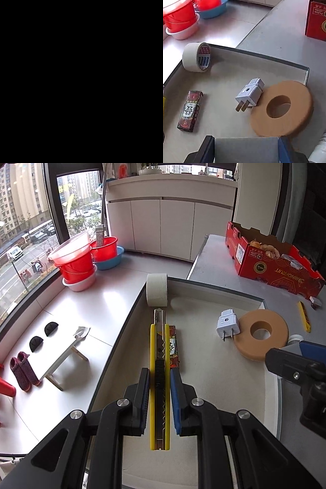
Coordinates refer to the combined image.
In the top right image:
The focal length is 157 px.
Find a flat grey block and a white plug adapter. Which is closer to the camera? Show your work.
Flat grey block: at (246, 152), depth ≈ 11.8 cm
White plug adapter: at (249, 94), depth ≈ 20.2 cm
Compare the depths: 11.8 < 20.2
Answer: flat grey block
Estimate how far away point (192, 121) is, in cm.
21.6
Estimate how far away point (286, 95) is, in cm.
18.9
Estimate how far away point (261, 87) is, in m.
0.218
